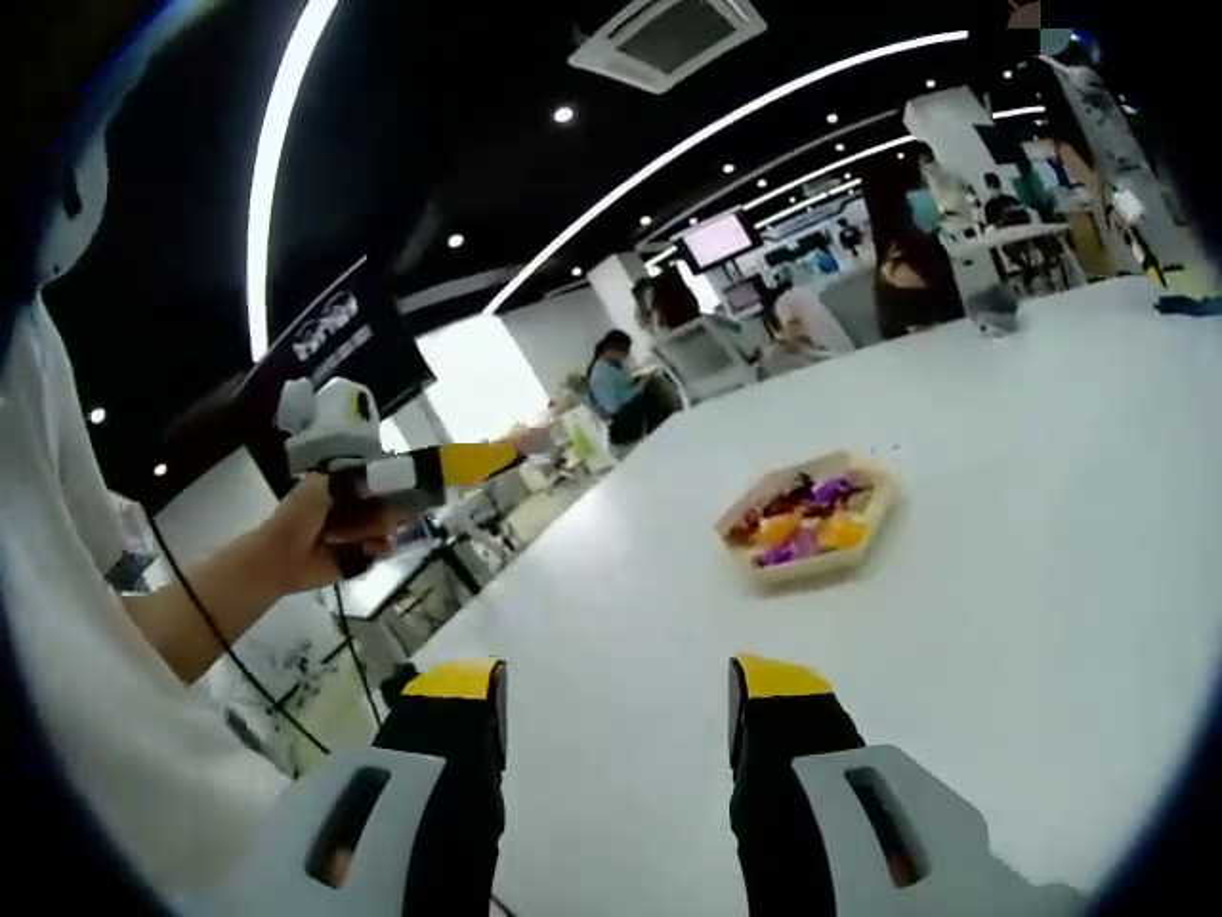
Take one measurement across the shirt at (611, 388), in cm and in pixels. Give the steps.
True size ≈ 32.9 cm
Opposite edges: (592, 369), (626, 402)
Apparent size = sqrt((626 - 592)^2 + (402 - 369)^2) = 47 px
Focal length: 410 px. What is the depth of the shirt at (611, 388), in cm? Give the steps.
Distance from the camera = focal length * true size / apparent size = 410 * 32.9 / 47 = 287.0 cm
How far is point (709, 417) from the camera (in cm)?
106.4
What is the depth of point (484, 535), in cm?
265.9
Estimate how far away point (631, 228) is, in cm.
491.9
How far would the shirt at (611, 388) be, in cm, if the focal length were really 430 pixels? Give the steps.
Distance from the camera = focal length * true size / apparent size = 430 * 32.9 / 47 = 301.0 cm
